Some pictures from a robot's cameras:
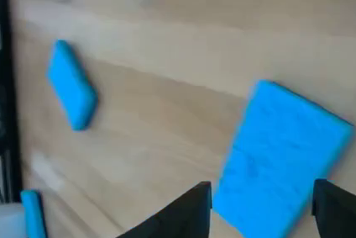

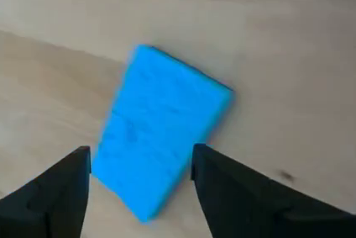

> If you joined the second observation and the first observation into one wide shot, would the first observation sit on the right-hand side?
no
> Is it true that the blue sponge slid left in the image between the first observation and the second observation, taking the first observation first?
yes
